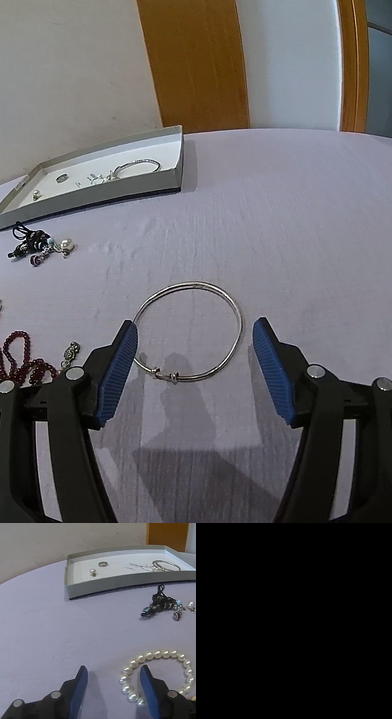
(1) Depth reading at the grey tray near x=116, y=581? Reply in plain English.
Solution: About 21.0 cm.
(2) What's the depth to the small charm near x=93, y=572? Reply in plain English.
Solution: Maybe 26.7 cm.
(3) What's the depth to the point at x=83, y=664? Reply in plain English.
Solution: About 13.7 cm.
